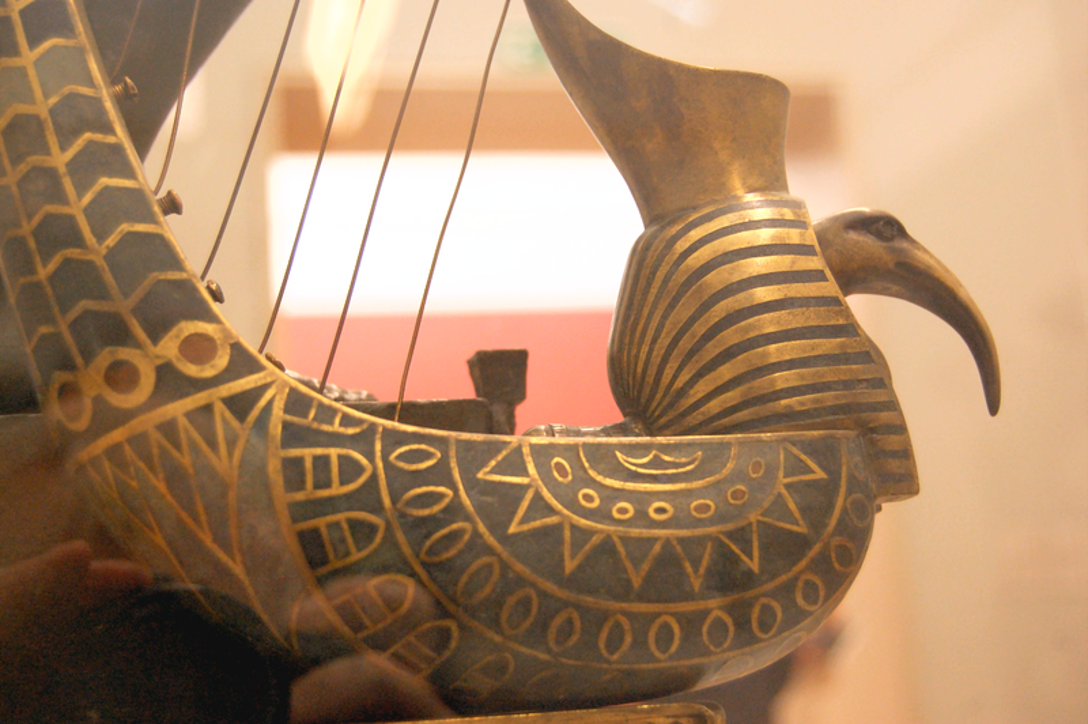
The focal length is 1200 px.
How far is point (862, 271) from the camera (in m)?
0.191
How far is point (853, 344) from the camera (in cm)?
17.3
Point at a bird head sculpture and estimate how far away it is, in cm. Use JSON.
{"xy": [906, 279], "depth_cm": 19.4}
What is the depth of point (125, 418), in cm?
14.1
